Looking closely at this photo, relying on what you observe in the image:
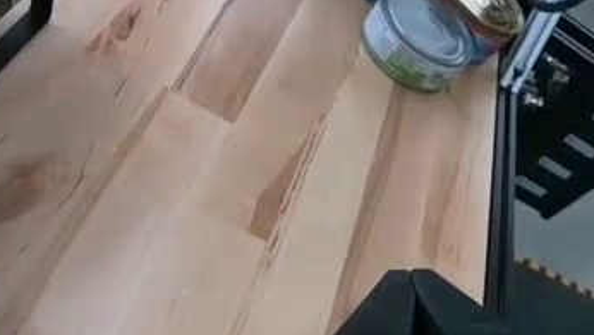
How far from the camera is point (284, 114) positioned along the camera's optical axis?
1.152ft

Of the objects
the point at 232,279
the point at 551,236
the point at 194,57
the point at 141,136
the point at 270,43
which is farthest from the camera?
the point at 551,236

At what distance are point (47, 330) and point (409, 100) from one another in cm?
28.4

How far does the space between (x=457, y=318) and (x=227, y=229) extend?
0.216 meters

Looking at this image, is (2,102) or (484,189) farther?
(484,189)

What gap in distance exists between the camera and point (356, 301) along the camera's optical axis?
0.292 metres

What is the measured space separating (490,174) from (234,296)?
0.229 metres

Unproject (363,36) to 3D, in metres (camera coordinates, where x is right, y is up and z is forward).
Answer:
(0.052, 0.100, 0.431)

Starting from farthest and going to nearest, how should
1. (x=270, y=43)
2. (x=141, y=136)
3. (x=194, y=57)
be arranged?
(x=270, y=43)
(x=194, y=57)
(x=141, y=136)

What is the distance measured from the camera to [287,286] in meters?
0.281

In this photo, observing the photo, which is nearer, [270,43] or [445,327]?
[445,327]

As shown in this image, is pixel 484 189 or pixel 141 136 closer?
pixel 141 136

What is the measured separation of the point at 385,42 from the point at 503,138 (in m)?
0.127

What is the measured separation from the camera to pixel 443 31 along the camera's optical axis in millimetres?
430

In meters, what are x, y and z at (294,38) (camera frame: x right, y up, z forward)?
(0.000, 0.090, 0.399)

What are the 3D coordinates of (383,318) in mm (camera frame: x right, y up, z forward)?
(13, -22, 80)

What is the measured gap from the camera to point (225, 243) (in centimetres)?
28.1

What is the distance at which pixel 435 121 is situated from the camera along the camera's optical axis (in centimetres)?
41.2

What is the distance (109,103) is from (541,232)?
174.0 centimetres

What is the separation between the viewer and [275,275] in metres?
0.282

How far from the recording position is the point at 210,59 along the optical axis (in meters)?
0.351

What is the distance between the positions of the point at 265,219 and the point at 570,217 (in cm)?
187.6

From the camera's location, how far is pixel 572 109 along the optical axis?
1.924 ft
